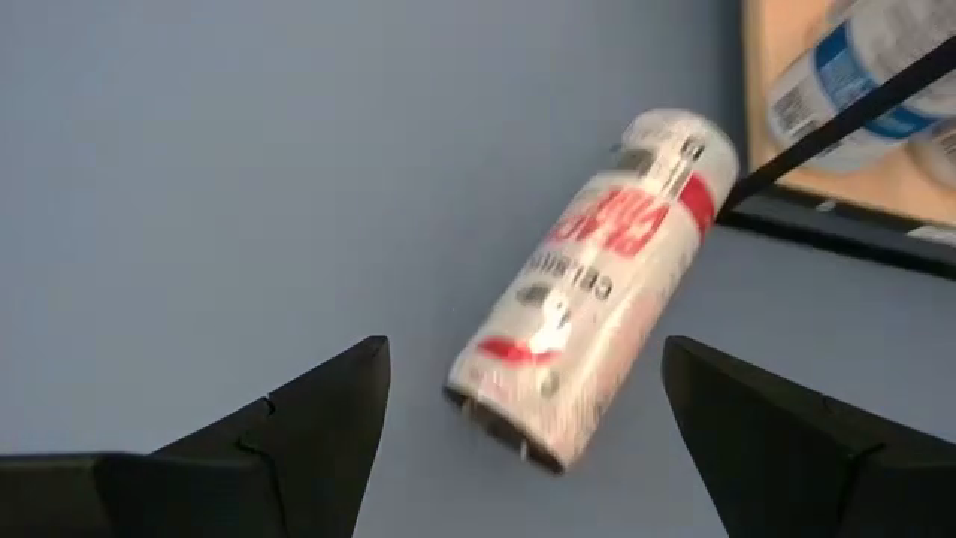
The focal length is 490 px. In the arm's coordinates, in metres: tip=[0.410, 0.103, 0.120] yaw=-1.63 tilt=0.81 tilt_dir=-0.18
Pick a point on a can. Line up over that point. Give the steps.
Can: pixel (522, 434)
Where the gripper would land: (491, 406)
Gap right in the picture ≈ 0.012 m
Gap up in the picture ≈ -0.008 m
Picture right, in the arm's axes = (cos(yaw), sin(yaw)) = (cos(-1.63), sin(-1.63)) = (-0.059, -0.998)
Picture up, in the arm's axes = (-sin(yaw), cos(yaw)) = (0.998, -0.059)
Move = gap right · picture right + gap up · picture up = 0.012 · (-0.059, -0.998) + (-0.008) · (0.998, -0.059) = (-0.009, -0.012) m
Target = tip + move = (0.410, 0.103) + (-0.009, -0.012) = (0.401, 0.091) m
Distance to move = √((-0.009)² + (-0.012)²) = 0.015 m
Lined up before moving (within 0.02 m)? 0.015 < 0.02, so yes
